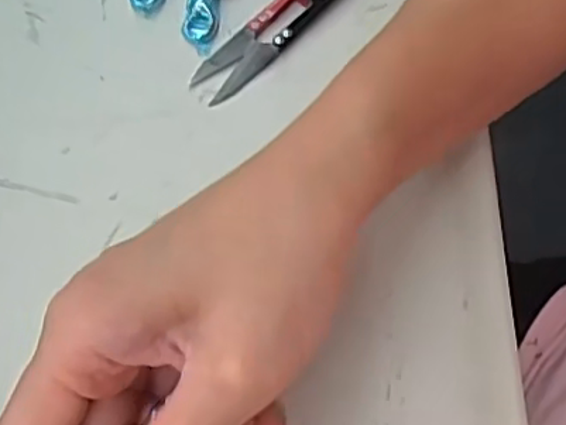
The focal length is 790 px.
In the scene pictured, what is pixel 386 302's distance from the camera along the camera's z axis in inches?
11.10

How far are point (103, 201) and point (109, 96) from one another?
52mm

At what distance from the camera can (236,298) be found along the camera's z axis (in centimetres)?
20.6

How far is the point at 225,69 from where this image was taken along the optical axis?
0.341 m

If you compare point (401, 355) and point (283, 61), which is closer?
point (401, 355)

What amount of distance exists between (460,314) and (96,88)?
7.14 inches

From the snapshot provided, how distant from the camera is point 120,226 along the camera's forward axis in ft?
1.014

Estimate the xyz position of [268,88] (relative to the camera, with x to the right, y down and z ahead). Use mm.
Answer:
(-6, -53, 335)

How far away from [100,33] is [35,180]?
80 mm

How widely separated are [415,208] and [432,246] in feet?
0.057

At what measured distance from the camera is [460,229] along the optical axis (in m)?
0.299

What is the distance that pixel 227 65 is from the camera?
342 millimetres

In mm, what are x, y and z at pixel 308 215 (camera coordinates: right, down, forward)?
(7, 1, 214)

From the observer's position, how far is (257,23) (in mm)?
352

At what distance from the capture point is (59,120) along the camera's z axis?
33.4 centimetres

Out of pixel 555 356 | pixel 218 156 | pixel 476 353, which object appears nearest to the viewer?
pixel 476 353

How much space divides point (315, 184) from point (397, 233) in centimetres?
8.7

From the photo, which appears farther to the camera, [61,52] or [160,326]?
[61,52]

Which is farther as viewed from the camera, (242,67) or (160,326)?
(242,67)

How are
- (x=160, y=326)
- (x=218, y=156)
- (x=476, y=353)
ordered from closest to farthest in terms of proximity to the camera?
(x=160, y=326), (x=476, y=353), (x=218, y=156)

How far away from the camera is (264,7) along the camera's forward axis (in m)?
0.356

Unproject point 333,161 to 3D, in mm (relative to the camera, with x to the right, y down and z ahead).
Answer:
(15, -15, 226)

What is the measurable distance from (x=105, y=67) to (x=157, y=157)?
0.055 meters
